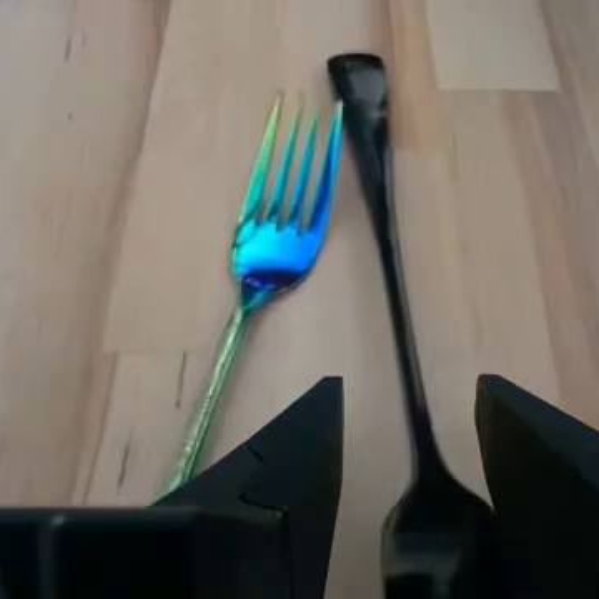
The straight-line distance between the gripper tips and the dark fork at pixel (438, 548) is three centimetres.
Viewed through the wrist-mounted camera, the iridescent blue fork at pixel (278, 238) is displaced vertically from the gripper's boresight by two centimetres up.
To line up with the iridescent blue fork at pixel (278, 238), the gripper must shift left.
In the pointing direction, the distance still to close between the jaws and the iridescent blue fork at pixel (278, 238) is five centimetres.
